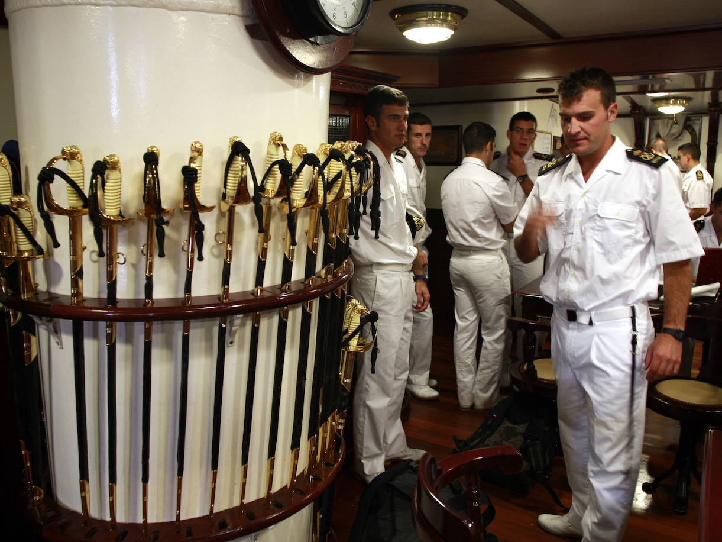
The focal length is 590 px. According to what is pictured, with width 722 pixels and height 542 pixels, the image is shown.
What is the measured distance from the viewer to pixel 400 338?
2690 mm

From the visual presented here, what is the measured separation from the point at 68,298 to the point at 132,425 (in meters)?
0.30

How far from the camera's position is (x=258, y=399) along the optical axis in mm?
1364

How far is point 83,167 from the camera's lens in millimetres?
1091

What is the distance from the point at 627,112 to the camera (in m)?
8.46

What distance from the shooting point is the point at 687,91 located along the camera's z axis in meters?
5.56

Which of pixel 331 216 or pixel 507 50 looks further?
pixel 507 50

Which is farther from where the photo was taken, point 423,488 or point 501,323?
point 501,323

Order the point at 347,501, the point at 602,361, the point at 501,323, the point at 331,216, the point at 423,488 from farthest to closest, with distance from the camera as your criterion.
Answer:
the point at 501,323, the point at 347,501, the point at 602,361, the point at 331,216, the point at 423,488

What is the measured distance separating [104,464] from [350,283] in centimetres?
149

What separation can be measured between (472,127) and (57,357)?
3030 millimetres

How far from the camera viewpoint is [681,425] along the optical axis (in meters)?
2.67

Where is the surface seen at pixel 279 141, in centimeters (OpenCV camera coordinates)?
(-17, -27, 122)

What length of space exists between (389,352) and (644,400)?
103 centimetres

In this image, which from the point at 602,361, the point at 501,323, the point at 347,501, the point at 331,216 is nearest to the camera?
the point at 331,216

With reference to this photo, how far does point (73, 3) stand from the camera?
1100mm

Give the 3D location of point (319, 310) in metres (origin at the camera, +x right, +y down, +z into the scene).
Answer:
(-0.10, 0.10, 1.43)

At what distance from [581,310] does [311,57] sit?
1297mm

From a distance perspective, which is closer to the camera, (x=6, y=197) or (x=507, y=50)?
(x=6, y=197)

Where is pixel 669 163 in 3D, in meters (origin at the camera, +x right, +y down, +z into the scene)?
(1.02, -0.36, 1.97)

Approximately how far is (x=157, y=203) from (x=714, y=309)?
2.63m

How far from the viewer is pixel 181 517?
1.32 meters

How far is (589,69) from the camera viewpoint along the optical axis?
1.99 m
